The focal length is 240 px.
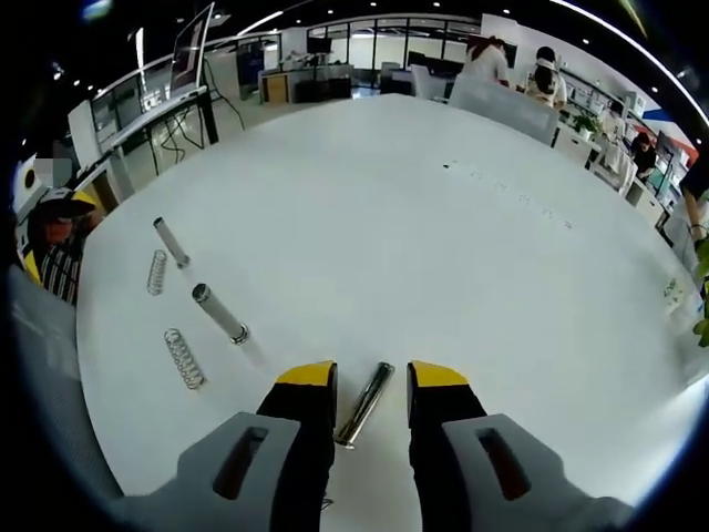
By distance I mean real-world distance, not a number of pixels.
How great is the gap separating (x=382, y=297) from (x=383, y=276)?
21mm

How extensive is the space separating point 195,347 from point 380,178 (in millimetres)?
284

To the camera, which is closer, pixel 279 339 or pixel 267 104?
pixel 279 339

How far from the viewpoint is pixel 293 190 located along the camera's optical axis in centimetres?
27.9

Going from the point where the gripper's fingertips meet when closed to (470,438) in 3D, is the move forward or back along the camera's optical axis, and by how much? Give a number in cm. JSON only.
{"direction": "back", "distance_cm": 7.7}

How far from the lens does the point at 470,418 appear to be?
0.196ft

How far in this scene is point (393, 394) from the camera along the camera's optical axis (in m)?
0.130

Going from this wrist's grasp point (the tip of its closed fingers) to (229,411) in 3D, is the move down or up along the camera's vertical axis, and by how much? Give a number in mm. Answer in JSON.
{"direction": "down", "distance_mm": 38}

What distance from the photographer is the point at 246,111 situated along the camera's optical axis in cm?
319.1

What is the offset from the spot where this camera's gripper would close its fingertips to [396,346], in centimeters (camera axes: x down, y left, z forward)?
(-0.4, -1.8, 2.6)

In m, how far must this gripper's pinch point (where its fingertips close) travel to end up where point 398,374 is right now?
0.025

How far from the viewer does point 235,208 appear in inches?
10.06

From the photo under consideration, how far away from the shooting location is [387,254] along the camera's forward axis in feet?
0.683

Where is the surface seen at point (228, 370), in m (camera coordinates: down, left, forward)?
(0.077, 0.095, 0.133)

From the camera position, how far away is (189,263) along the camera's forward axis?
0.196 m

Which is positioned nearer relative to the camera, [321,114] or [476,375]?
[476,375]

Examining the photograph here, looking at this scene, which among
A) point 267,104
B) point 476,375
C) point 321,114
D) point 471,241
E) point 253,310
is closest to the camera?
point 476,375

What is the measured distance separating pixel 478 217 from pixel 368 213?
0.426 ft

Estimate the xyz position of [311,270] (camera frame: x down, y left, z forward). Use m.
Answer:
(0.008, 0.043, 0.194)

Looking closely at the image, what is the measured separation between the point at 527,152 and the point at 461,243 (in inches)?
20.60

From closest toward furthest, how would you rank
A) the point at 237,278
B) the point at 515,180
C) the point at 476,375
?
the point at 476,375 < the point at 237,278 < the point at 515,180

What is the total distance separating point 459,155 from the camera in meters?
0.381

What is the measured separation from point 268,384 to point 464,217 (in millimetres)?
251

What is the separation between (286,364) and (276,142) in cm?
42.5

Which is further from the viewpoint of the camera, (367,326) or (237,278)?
(237,278)

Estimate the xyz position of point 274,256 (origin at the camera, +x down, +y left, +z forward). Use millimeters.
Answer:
(-5, 82, 204)

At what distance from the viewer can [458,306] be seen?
0.567ft
